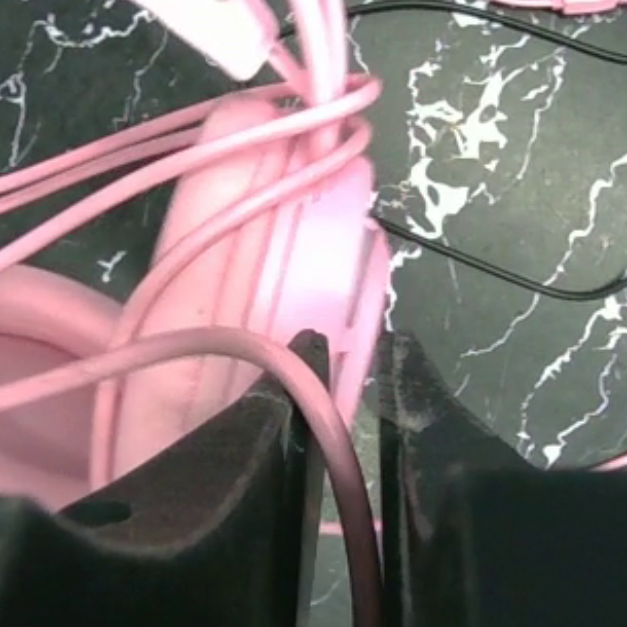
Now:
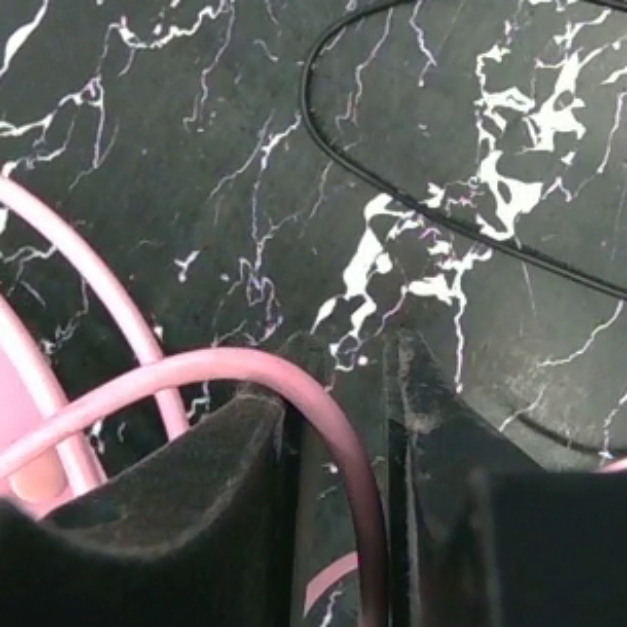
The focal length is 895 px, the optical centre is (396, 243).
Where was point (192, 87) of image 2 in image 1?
[123, 88]
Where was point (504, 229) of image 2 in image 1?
[433, 229]
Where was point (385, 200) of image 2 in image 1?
hidden
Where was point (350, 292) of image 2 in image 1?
hidden
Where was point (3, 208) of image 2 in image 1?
out of view
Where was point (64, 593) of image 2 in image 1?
on the gripper
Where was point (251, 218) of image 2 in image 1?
hidden
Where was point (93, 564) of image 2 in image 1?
on the gripper
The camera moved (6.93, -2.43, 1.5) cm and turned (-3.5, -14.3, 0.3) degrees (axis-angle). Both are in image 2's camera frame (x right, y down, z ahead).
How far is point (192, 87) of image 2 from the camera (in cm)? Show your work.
Same point in image 1: (123, 88)
Lens distortion: small
With the camera's turn undone = (123, 88) rotated by (3.5, 14.3, -0.3) degrees = (352, 40)
Parallax in x = 352 - 192 = 160 px
Pixels from centre = 352 - 396 = -44 px
Depth = (focal length * move right - pixels from centre * move ahead) / parallax = (895 * 6.93 - (-44) * 1.5) / 160 = (6202.35 - (-66)) / 160 = 6268.35 / 160 = 39.2 cm
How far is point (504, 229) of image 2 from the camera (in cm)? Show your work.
Same point in image 1: (433, 229)
Lens distortion: small
With the camera's turn undone = (433, 229) rotated by (3.5, 14.3, -0.3) degrees = (664, 171)
Parallax in x = 664 - 504 = 160 px
Pixels from centre = 664 - 396 = 268 px
Depth = (focal length * move right - pixels from centre * move ahead) / parallax = (895 * 6.93 - 268 * 1.5) / 160 = (6202.35 - 402) / 160 = 5800.35 / 160 = 36.3 cm
